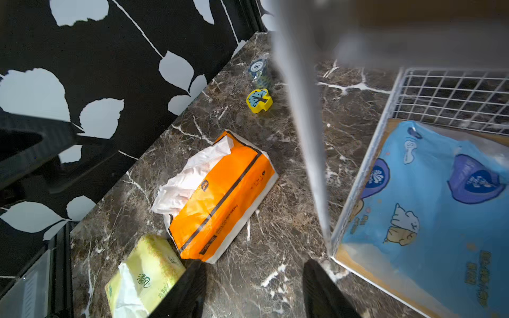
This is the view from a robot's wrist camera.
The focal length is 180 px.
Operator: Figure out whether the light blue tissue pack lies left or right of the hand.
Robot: right
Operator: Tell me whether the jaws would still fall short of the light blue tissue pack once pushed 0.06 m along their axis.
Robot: yep
